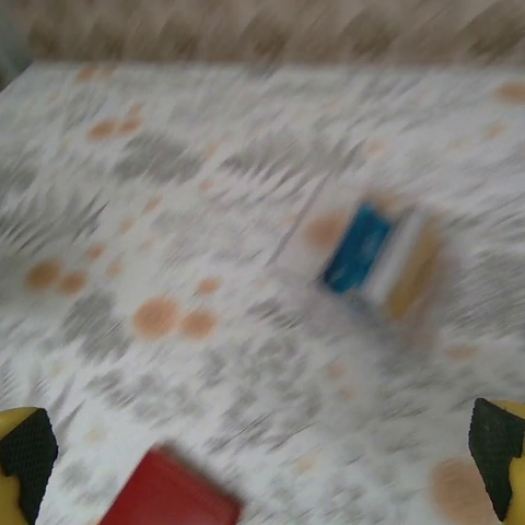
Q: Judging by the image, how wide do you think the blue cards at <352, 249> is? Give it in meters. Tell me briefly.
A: Measured across, the blue cards at <352, 249> comes to 0.029 meters.
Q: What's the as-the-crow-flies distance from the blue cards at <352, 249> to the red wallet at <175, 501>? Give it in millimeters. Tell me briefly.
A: The blue cards at <352, 249> and the red wallet at <175, 501> are 205 millimeters apart.
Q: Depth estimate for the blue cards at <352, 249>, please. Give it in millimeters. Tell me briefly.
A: The depth of the blue cards at <352, 249> is 304 millimeters.
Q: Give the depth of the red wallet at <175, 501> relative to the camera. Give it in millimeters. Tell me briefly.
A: From the viewpoint of this photo, the red wallet at <175, 501> is 273 millimeters away.
